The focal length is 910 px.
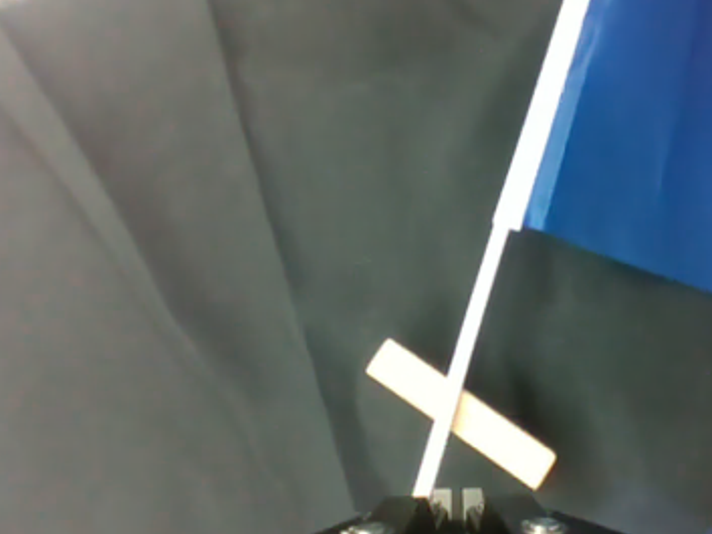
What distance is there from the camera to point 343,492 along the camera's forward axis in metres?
0.354

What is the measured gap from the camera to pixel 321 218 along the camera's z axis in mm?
368

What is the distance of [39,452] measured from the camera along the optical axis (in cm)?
37.1

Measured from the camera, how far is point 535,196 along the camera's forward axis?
34.5 centimetres

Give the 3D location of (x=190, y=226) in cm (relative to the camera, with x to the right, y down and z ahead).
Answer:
(-6.5, -1.6, 37.4)

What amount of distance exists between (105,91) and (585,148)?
0.195 meters

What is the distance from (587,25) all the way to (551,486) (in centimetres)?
18.4

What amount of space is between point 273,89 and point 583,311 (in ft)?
0.506

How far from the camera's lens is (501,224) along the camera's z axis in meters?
0.347

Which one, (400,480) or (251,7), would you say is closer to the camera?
(400,480)

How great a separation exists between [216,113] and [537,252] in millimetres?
141

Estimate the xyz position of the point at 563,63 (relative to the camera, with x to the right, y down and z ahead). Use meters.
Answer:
(0.083, -0.082, 0.358)

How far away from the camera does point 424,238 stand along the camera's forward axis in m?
0.363

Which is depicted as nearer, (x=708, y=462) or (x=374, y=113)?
(x=708, y=462)

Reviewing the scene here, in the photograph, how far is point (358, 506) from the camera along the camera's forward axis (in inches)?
13.91

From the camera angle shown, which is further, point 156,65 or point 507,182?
point 156,65

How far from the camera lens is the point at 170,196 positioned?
37.6 cm

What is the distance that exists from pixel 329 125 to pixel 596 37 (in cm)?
11.3

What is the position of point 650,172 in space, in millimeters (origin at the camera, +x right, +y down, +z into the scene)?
(117, -38, 352)

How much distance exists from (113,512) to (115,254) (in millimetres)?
99

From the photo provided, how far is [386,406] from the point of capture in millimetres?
356
